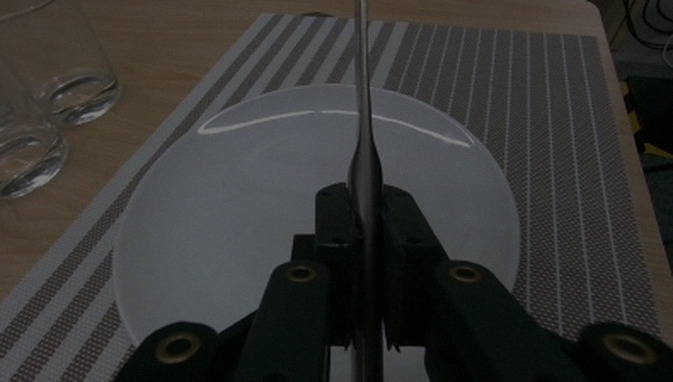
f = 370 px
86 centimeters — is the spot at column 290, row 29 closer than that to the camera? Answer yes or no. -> Yes
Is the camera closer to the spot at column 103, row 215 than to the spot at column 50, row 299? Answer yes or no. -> No
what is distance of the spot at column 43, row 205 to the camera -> 22.9 centimeters
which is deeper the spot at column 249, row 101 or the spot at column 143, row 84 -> The spot at column 143, row 84
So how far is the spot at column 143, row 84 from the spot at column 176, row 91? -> 3.6 centimeters
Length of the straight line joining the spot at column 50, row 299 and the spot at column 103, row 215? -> 5.3 centimeters
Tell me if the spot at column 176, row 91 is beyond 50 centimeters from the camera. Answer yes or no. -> No
